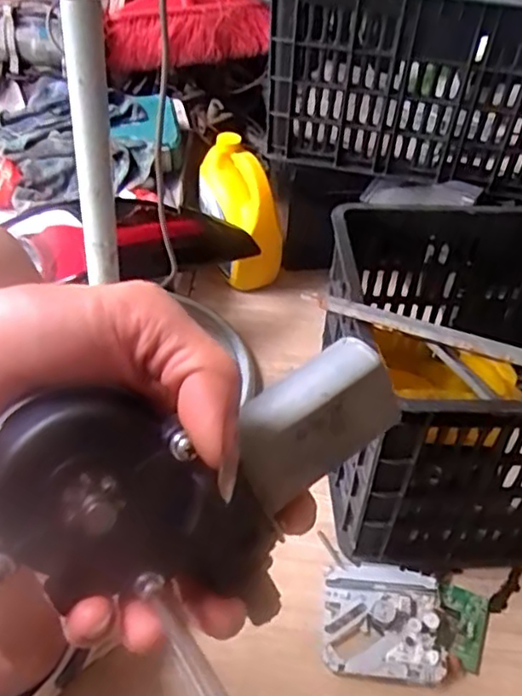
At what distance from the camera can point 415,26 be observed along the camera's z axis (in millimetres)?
814

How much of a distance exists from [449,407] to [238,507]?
38.4 centimetres

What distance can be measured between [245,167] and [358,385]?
862 millimetres

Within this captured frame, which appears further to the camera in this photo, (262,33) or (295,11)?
(262,33)

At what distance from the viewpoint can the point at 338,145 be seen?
0.982 metres

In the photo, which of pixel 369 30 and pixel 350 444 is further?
pixel 369 30

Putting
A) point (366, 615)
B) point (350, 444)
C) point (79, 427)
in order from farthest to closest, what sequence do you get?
point (366, 615) > point (350, 444) > point (79, 427)

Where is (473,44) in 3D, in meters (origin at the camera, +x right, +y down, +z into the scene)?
(0.265, -0.379, 0.810)

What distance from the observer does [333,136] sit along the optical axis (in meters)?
0.973

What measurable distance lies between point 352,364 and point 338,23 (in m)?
0.734

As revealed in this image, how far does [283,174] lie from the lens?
3.779ft

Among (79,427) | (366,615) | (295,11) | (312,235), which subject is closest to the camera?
(79,427)

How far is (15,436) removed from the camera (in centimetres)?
20.5

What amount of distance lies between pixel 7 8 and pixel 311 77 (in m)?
0.574

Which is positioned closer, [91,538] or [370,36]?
[91,538]

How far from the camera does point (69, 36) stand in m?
0.602

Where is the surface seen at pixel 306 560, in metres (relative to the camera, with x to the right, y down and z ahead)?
(0.053, 0.245, 0.767)

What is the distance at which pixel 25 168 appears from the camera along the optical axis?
3.386 ft

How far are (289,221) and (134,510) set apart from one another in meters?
0.994

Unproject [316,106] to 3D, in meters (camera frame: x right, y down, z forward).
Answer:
(0.080, -0.350, 0.942)

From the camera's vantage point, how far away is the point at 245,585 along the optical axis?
0.233 meters

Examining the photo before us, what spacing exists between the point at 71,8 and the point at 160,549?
0.531 m

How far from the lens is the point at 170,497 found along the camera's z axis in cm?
21.7
